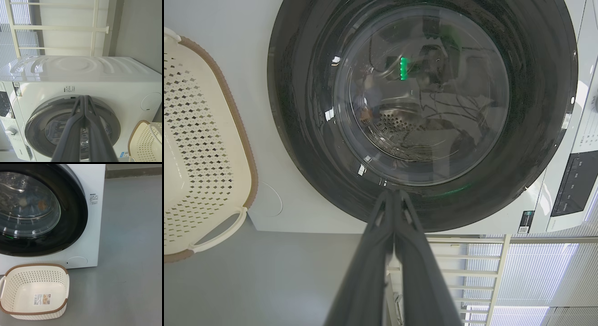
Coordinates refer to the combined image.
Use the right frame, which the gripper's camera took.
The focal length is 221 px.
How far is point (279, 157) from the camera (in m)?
0.43
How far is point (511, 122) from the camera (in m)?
0.34
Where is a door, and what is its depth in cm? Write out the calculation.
Location: (300, 113)
Opposite edges: (273, 115), (563, 115)
Apparent size = 563 − 273 = 290 px
Actual size ≈ 42.8 cm
Distance = focal length × actual size / apparent size = 221 × 42.8 / 290 = 32.6 cm
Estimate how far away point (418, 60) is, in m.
0.35
